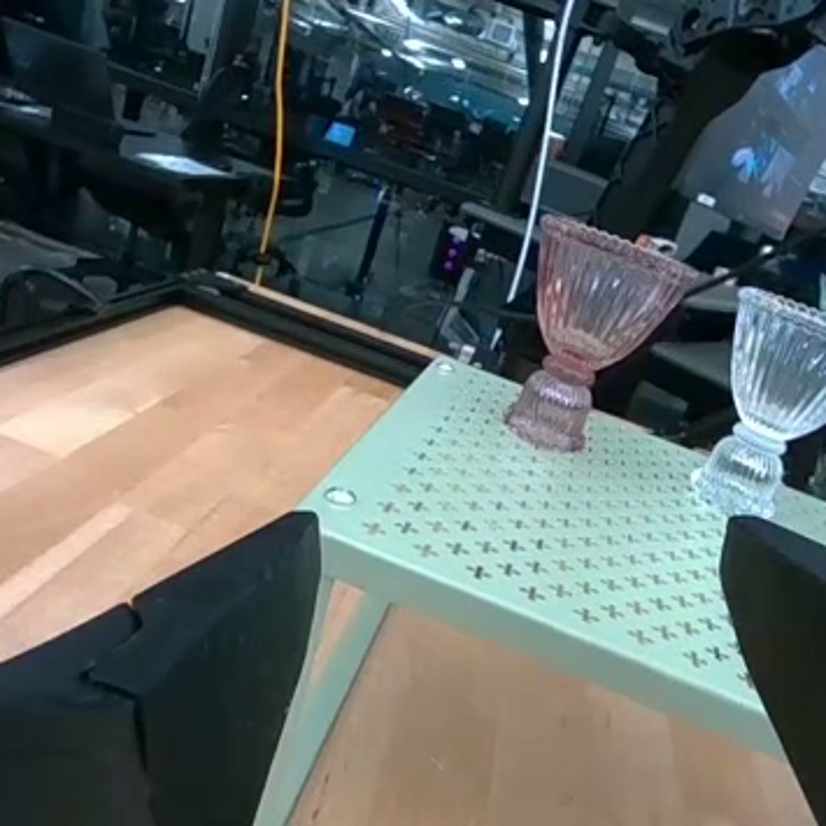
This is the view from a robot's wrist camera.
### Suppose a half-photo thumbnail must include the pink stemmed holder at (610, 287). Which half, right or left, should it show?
right

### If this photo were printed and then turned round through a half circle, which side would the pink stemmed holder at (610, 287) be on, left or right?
left

